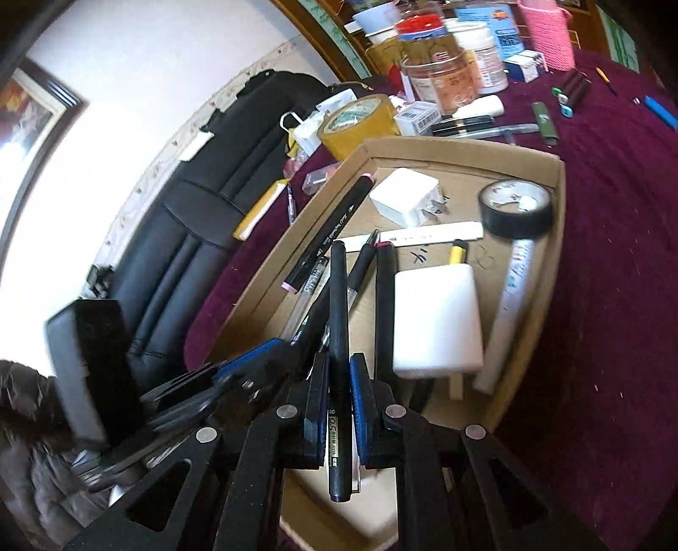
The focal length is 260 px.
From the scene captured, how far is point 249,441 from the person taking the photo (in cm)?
6.3

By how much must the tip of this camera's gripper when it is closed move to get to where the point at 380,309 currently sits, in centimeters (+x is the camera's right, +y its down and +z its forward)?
(2.9, -2.6, 4.1)

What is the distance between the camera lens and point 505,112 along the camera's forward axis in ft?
0.666

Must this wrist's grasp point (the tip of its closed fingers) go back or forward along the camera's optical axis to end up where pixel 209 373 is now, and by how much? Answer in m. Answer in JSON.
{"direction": "forward", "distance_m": 0.041}

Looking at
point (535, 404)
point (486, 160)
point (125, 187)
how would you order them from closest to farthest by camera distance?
point (535, 404) < point (486, 160) < point (125, 187)

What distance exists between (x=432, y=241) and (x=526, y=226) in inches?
2.84

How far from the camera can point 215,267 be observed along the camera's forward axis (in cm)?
99.8

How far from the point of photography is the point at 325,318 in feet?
0.645

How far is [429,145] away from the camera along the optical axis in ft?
0.650

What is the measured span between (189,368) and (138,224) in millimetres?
1072

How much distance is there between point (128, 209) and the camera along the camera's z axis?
0.921 meters

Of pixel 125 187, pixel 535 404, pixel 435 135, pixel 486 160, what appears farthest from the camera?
pixel 125 187

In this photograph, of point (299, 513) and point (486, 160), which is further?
point (486, 160)

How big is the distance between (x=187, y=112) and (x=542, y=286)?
1.500 m

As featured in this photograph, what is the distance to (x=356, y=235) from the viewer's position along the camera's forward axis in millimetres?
235

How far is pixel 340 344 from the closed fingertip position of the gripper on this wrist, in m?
0.015

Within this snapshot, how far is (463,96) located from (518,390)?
30.4cm

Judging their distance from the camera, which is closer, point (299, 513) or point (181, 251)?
point (299, 513)

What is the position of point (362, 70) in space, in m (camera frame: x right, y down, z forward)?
(0.170, -1.357, 1.155)

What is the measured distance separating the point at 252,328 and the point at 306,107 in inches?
50.43

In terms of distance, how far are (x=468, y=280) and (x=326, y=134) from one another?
0.261 metres

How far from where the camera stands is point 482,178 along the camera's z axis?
0.184 m

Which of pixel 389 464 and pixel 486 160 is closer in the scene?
pixel 389 464

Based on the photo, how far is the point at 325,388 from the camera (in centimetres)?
9.3

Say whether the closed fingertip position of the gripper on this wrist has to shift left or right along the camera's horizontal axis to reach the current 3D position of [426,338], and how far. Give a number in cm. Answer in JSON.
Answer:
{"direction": "right", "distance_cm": 4.4}

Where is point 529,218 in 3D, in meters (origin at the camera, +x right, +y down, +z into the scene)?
(0.120, -0.046, 0.123)

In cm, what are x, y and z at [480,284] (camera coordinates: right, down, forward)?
(9.6, -0.6, 15.2)
